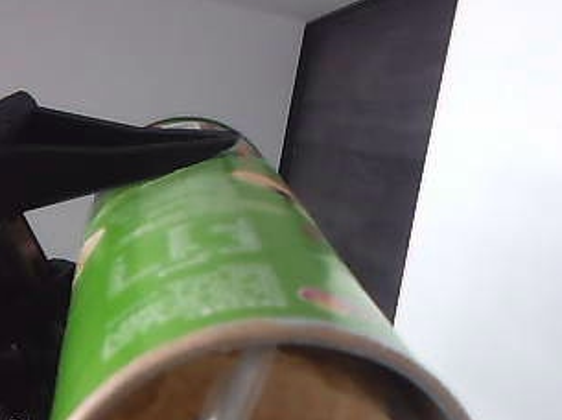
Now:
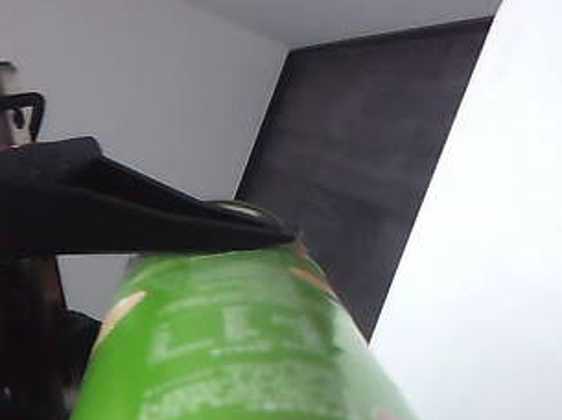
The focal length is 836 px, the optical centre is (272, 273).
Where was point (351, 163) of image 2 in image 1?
[383, 122]
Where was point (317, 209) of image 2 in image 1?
[358, 174]
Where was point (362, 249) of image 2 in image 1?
[407, 206]
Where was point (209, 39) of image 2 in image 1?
[223, 27]
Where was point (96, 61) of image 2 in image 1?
[118, 69]
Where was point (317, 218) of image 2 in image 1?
[359, 183]
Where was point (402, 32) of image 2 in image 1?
out of view
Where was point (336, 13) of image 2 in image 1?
out of view
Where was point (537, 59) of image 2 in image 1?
out of view
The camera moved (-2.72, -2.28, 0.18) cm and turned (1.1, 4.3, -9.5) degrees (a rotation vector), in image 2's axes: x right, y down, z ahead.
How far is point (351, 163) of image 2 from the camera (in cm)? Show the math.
In image 1: (383, 122)
Lens distortion: small
Without the rotation = (383, 122) rotated by (-1.1, -4.3, 9.5) degrees = (341, 155)
Parallax in x = 341 - 351 = -10 px
Pixels from centre = 341 - 272 = 69 px
Depth = (focal length * move right - pixels from centre * move ahead) / parallax = (836 * (-2.72) - 69 * 0.18) / (-10) = (-2273.92 - 12.42) / (-10) = -2286.34 / (-10) = 228.6 cm
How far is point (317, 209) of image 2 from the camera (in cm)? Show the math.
In image 1: (358, 174)
Lens distortion: small
Without the rotation = (358, 174) rotated by (-1.1, -4.3, 9.5) degrees = (309, 201)
Parallax in x = 309 - 317 = -8 px, too small to triangulate
Depth: about 238.2 cm
